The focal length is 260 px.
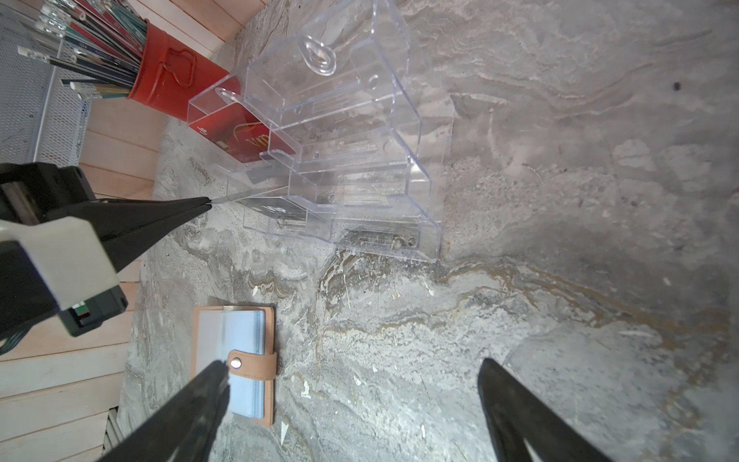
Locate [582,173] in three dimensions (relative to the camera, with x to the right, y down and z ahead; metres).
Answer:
(0.119, -0.026, 0.135)

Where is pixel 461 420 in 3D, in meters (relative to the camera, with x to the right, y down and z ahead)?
(0.064, 0.108, 0.154)

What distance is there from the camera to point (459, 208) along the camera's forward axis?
0.171m

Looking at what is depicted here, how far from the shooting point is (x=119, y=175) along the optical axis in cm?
60.6

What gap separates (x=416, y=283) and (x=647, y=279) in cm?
11.2

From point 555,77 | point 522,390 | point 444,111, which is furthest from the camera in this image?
point 444,111

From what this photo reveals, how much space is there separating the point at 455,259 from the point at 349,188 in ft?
0.360

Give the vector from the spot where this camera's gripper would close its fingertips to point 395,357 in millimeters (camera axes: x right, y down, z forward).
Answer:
(29, 36, 90)

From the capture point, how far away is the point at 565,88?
0.144 meters

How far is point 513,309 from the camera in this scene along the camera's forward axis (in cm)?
14.5

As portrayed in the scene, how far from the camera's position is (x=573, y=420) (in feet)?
0.410

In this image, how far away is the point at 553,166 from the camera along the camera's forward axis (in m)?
0.143

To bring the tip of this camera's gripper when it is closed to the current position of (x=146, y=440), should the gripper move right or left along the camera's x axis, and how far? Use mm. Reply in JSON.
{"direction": "left", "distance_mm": 50}

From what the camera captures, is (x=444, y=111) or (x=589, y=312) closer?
(x=589, y=312)

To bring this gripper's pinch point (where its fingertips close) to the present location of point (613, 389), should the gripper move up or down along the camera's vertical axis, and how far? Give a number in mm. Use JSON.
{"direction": "down", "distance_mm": 18}

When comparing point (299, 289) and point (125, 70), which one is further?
point (125, 70)

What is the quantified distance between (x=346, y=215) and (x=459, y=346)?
0.421 feet

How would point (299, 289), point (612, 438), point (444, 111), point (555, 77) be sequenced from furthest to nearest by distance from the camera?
point (299, 289) → point (444, 111) → point (555, 77) → point (612, 438)

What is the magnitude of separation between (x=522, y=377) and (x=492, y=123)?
0.140 meters

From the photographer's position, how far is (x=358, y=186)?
0.743 ft

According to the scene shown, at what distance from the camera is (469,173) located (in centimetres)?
17.0

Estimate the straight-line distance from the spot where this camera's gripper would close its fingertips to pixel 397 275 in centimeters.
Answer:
10.4

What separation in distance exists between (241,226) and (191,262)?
0.155 meters

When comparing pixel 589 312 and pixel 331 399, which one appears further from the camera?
pixel 331 399

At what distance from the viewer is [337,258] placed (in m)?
0.231

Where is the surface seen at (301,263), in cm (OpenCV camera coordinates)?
(-5.3, 3.3, 26.0)

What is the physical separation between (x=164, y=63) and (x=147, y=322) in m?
0.462
